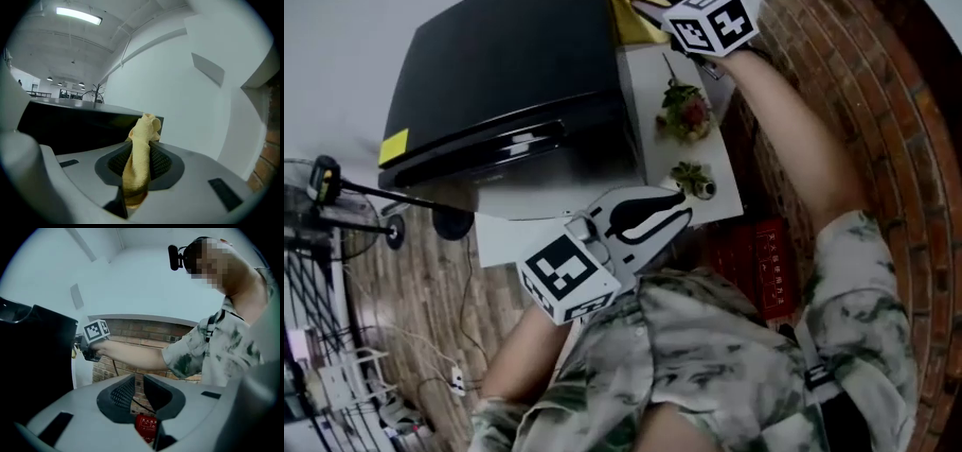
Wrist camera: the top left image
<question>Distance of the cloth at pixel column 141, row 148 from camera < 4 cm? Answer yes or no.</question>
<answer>no</answer>
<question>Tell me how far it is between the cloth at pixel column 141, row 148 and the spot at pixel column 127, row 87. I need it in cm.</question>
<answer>about 100.3 cm</answer>
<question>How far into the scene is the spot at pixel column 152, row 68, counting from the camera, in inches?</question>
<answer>about 26.1 in</answer>
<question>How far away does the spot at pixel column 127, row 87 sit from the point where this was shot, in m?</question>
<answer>about 0.977 m</answer>
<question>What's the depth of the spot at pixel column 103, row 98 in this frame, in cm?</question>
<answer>about 197.4 cm</answer>
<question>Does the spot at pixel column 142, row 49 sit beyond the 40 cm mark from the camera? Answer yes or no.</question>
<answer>yes</answer>
